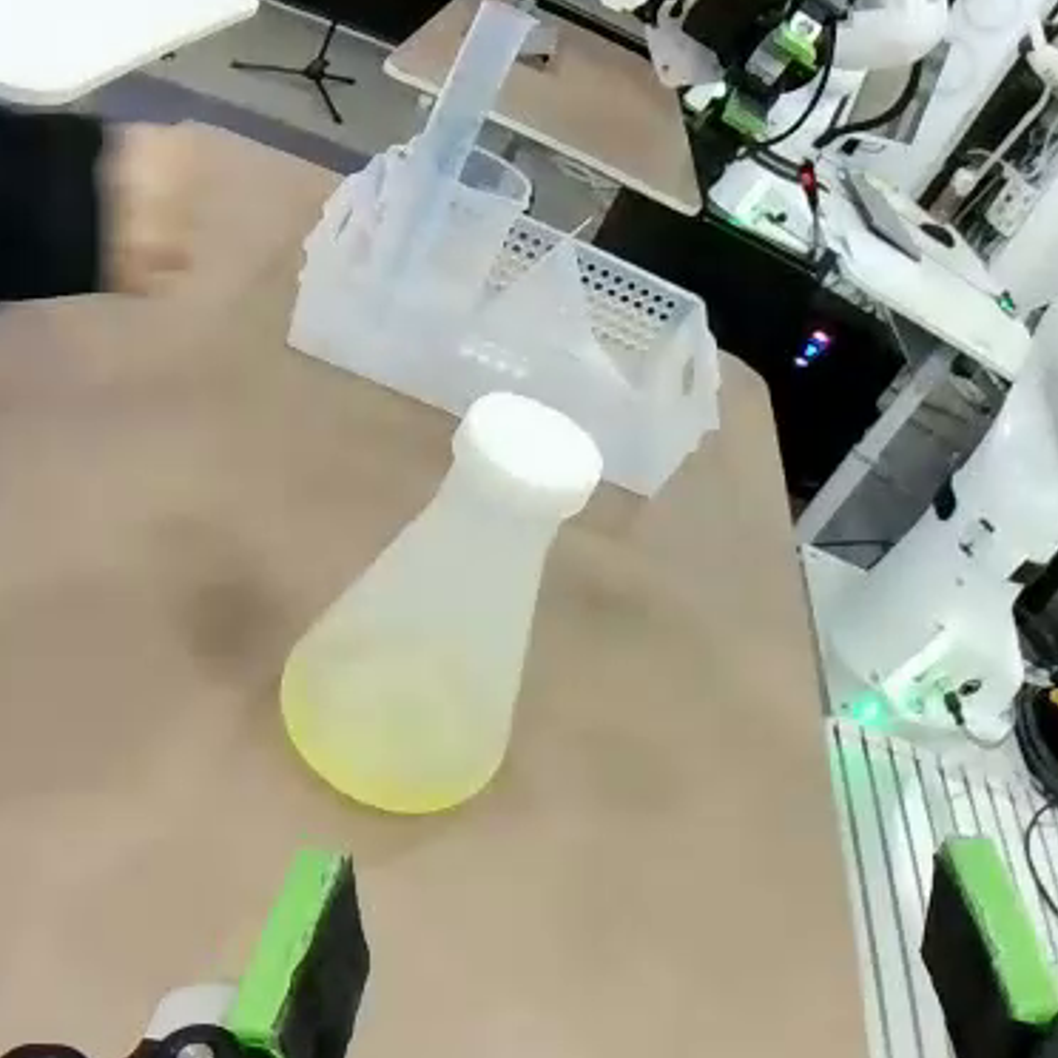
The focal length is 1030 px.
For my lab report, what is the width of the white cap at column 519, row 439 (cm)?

It's about 5.1 cm across.

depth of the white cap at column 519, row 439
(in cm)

The white cap at column 519, row 439 sits about 34.6 cm away.

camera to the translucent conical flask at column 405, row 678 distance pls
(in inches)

Estimated at 15.0 in.

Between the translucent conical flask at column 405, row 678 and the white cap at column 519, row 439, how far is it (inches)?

Close to 4.1 in.

